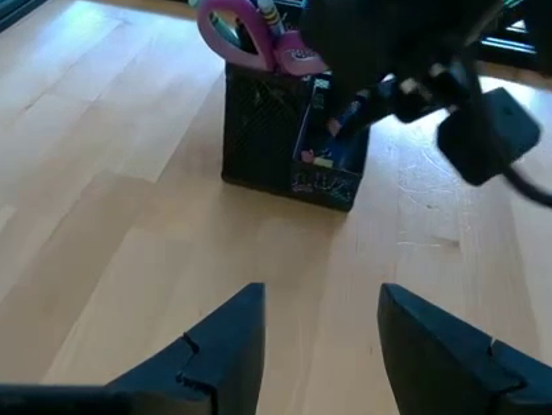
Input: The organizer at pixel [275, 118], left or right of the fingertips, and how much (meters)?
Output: 0.010 meters to the left or so.
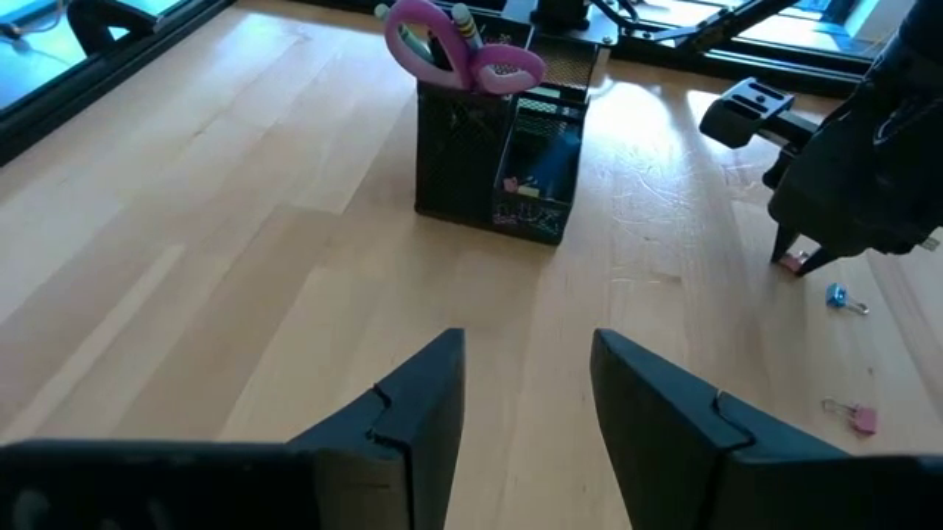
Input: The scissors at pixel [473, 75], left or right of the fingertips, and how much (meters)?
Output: 0.012 meters to the left or so.
